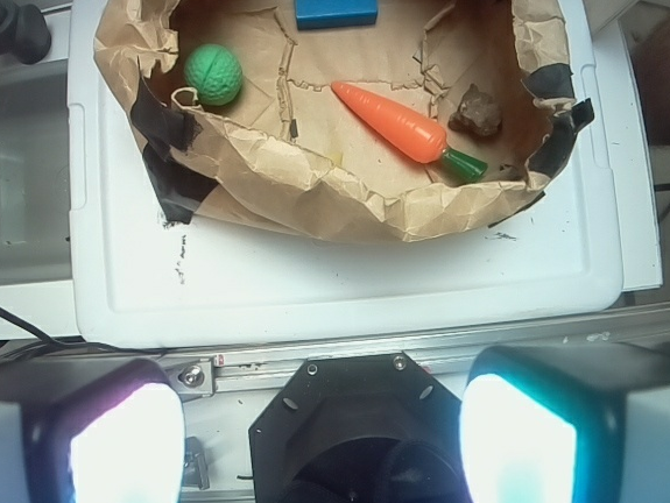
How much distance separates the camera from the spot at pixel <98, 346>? 10.8in
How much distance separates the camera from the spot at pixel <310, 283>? 11.0in
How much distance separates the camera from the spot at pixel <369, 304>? 11.0in
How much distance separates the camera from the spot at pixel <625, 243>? 11.6in
